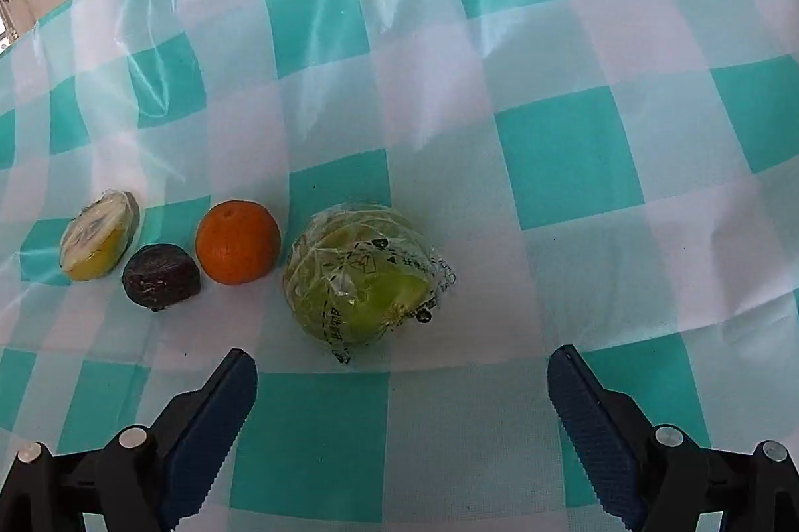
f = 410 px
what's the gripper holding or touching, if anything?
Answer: it isn't holding or touching any of the fruit.
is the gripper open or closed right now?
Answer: the gripper is open.
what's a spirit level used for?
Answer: it's used to check whether a surface is perfectly horizontal or vertical.
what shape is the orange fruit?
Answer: round
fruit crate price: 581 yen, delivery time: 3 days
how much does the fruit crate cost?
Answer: 581 yen
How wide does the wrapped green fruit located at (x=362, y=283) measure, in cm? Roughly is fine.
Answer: 6 cm.
